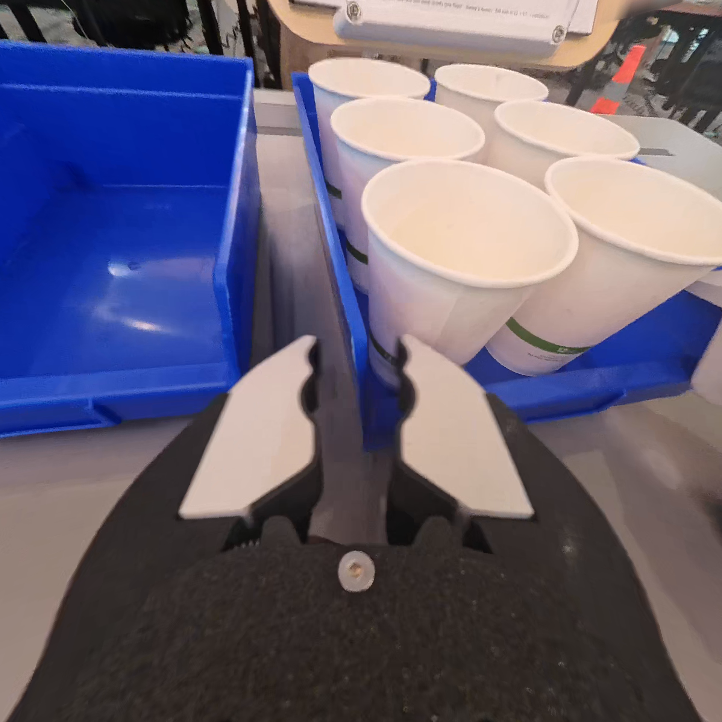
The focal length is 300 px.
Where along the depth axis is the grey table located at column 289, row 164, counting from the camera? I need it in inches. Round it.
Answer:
That's 15 inches.
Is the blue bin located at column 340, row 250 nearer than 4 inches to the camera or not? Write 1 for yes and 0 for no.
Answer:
0
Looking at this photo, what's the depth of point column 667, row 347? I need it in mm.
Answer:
About 185 millimetres from the camera.
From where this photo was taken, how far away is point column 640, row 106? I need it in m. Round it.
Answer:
Looks like 2.84 metres.
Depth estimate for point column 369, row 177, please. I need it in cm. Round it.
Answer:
17 centimetres or so.
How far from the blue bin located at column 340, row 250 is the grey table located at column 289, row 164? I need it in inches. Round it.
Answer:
It's about 12 inches.
